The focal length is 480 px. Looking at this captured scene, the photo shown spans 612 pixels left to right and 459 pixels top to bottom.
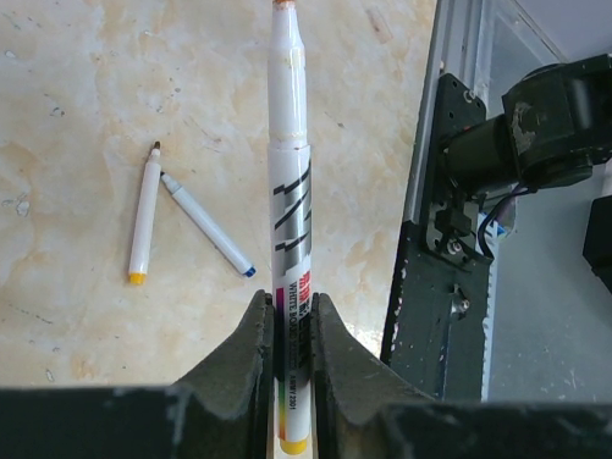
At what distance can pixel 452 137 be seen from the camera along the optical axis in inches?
18.07

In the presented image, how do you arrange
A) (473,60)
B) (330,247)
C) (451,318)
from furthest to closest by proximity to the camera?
1. (473,60)
2. (451,318)
3. (330,247)

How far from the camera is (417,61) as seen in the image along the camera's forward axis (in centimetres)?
48.2

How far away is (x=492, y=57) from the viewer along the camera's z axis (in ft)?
1.89

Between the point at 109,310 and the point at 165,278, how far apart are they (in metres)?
0.04

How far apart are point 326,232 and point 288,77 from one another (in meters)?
0.27

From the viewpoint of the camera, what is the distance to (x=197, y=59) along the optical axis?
1.060ft

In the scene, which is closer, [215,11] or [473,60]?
[215,11]

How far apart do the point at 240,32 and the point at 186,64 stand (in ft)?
0.19

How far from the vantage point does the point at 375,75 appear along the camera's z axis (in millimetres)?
437

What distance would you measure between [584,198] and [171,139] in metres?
0.58

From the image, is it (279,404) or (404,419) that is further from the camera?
(279,404)

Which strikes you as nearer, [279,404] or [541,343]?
[279,404]

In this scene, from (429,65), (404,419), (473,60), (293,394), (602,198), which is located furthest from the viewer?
(602,198)

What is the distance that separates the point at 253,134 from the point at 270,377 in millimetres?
258

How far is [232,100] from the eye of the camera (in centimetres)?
33.4

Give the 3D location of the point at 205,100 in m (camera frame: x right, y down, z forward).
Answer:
(-0.067, -0.086, 0.320)

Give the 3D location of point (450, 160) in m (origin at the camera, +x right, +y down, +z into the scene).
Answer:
(0.133, -0.064, 0.446)

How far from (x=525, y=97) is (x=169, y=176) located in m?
0.27

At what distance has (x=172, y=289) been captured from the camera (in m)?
0.28

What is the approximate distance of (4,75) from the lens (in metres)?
0.25

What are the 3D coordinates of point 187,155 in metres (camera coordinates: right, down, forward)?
(-0.076, -0.047, 0.304)

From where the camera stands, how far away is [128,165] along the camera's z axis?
0.28m
